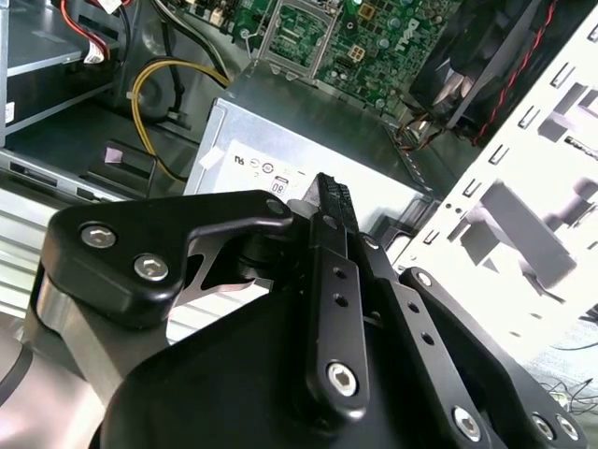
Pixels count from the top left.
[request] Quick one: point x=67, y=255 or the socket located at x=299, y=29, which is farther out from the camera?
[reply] It's the socket located at x=299, y=29.
